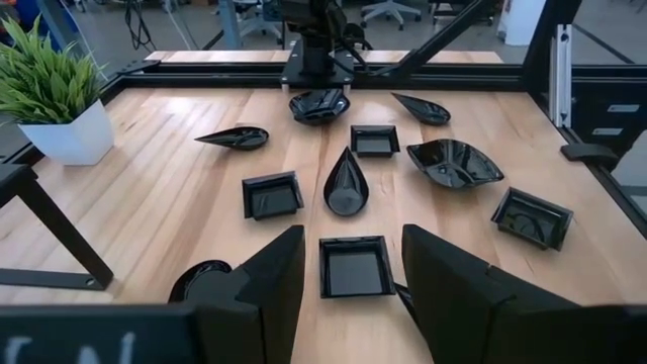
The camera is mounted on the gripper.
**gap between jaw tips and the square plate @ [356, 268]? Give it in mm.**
About 195 mm.

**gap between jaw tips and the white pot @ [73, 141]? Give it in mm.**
About 442 mm.

